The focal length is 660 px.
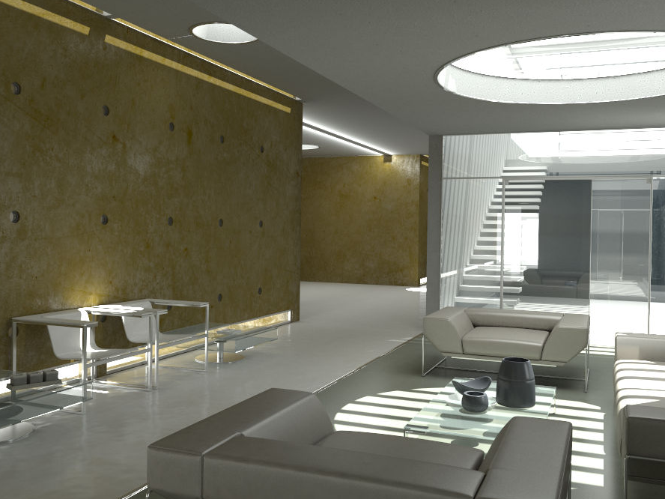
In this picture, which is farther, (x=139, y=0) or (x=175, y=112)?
(x=175, y=112)

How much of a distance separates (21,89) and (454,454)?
14.3 ft

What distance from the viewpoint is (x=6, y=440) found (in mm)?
4306

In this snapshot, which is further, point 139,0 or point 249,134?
point 249,134

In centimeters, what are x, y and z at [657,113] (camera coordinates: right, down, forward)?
(352, -147, 710)

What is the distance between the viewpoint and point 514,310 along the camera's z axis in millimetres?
6858

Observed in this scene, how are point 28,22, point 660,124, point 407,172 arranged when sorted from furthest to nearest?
point 407,172 > point 660,124 > point 28,22

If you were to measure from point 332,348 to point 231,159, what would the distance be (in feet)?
8.56

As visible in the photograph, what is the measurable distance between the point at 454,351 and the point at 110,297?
10.7ft

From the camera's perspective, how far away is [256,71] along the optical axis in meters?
8.07

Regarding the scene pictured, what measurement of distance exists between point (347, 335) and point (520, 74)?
3990 millimetres

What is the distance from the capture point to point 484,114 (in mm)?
7342

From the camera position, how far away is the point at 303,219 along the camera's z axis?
1765 centimetres

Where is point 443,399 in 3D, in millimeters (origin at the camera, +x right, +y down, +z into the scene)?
(787, 1062, 4705)

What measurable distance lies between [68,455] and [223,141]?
4.70 meters

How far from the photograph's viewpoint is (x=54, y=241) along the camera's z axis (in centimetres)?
560

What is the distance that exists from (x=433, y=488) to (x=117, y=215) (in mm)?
4923

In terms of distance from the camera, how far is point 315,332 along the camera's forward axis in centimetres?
900

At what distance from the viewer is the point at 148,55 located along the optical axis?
6.65 meters

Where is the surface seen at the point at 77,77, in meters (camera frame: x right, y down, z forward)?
(-2.21, -1.49, 5.78)

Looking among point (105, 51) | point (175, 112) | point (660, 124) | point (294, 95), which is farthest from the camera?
point (294, 95)

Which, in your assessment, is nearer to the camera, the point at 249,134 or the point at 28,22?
the point at 28,22

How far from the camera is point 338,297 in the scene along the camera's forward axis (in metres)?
13.6
